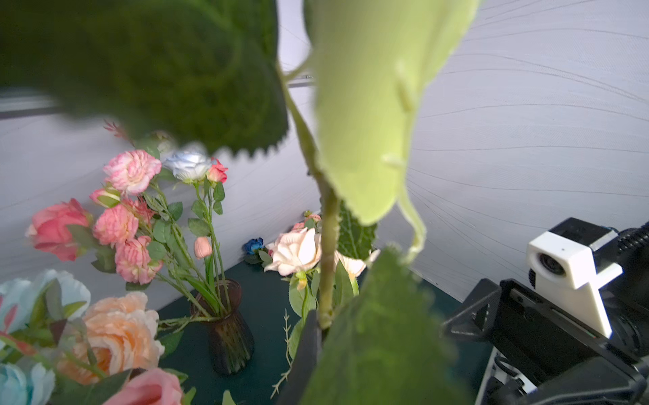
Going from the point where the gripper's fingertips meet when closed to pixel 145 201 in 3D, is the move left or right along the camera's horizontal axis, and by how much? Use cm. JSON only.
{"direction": "left", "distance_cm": 29.2}

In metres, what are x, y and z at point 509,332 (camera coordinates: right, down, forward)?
(0.196, 0.133, 0.235)

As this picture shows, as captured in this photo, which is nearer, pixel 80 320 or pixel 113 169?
pixel 80 320

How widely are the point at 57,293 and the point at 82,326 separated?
1.29 inches

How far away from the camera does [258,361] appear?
569 mm

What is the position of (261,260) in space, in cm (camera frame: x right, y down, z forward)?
(-20.9, 22.0, 81.5)

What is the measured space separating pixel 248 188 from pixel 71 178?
40.2 centimetres

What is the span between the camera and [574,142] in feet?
1.522

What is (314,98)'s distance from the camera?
0.206 ft

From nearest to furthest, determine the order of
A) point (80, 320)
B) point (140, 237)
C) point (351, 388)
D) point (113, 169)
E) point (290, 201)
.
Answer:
1. point (351, 388)
2. point (80, 320)
3. point (113, 169)
4. point (140, 237)
5. point (290, 201)

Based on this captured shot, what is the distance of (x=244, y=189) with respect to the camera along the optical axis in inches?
29.76

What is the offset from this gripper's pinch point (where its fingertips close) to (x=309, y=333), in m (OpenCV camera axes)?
(-0.003, -0.006, -0.015)

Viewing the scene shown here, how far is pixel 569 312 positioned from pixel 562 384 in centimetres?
6.6

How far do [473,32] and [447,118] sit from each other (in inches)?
7.26

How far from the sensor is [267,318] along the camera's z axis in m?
0.661

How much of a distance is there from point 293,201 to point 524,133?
28.98 inches

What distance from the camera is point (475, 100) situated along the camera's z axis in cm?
56.3

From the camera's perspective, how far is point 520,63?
487 millimetres

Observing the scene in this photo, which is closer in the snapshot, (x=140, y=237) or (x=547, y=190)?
(x=140, y=237)

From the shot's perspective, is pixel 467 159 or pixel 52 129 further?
pixel 467 159

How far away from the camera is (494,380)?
538 millimetres

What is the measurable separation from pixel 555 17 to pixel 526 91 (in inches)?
4.82

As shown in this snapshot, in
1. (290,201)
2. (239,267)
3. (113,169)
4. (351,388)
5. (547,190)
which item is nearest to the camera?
(351,388)

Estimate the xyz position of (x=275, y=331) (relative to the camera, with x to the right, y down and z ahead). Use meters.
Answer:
(-0.124, 0.356, 0.630)

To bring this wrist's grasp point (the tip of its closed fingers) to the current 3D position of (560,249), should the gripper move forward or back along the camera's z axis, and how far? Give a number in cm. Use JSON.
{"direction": "forward", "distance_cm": 7.9}

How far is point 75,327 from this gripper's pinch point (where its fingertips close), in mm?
222

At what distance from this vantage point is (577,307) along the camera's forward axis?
188 mm
